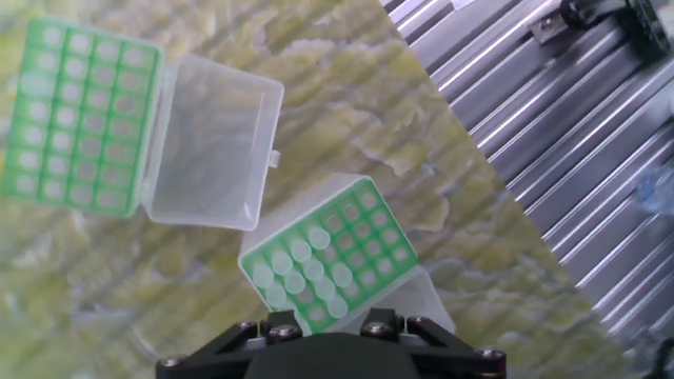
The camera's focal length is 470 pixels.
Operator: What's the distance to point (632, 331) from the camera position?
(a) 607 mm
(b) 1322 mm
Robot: a
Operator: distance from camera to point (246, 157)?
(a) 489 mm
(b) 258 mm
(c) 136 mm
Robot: a
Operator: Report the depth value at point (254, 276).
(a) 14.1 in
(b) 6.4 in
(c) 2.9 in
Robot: a
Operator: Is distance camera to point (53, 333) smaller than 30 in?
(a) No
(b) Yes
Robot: b
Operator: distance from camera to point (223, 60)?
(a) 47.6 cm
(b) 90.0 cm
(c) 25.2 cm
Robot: a
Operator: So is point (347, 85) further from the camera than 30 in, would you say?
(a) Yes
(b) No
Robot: b
